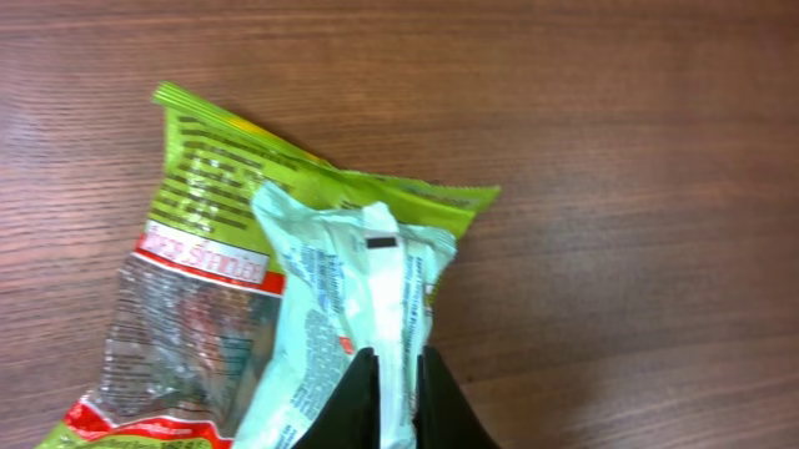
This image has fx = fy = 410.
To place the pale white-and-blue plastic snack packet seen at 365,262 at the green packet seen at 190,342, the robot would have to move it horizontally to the left in the image.
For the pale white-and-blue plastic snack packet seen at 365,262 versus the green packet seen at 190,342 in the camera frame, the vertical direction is up.
